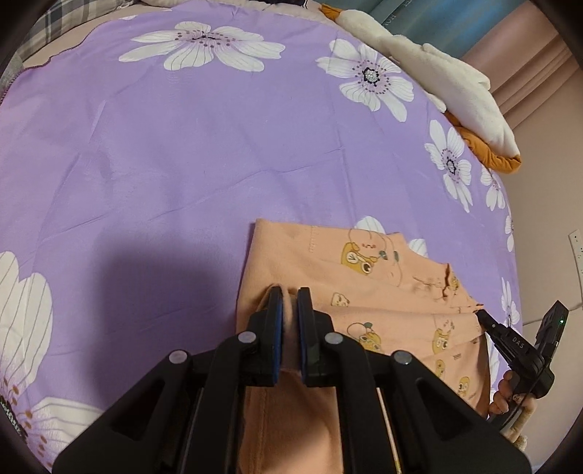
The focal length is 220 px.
The spot at 282,99 sits 222 millimeters from the camera.
The spot at 279,392 has a depth from the camera of 98 millimeters.
The distance from the camera to the spot at 155,288 is 100 millimeters.
In this photo, of the spot at 445,209 and the spot at 125,179, the more distant one is the spot at 445,209.
Between the spot at 257,128 and the spot at 197,358, the one lying at greater depth is the spot at 257,128.
Between the spot at 125,179 and the spot at 155,288, the distance is 74 millimeters.
